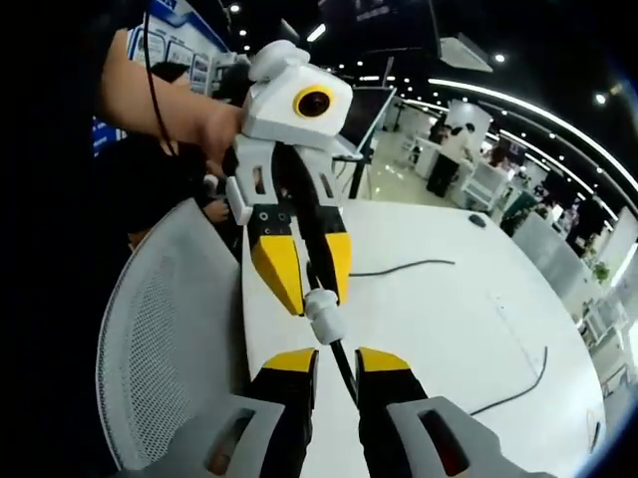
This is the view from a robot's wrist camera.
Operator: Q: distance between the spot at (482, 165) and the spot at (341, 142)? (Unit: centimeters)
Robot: around 261.9 centimeters
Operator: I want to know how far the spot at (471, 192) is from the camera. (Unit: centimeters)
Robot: around 234.7 centimeters
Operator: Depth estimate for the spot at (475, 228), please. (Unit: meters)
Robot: around 0.751 meters
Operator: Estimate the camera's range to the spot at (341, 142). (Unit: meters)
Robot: around 0.664 meters
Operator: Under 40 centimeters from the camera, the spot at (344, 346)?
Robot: yes
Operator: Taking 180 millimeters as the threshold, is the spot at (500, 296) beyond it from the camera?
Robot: yes
